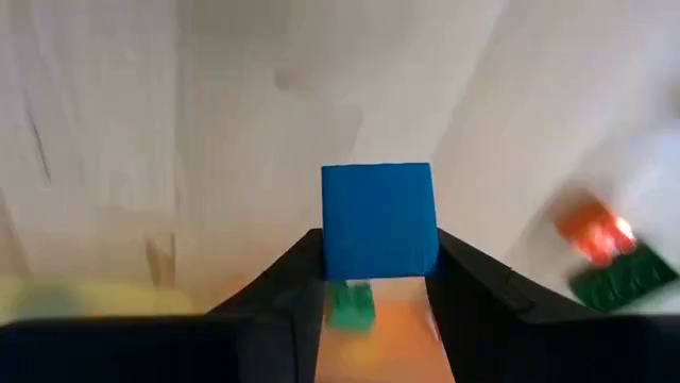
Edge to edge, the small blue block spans 0.029 metres.
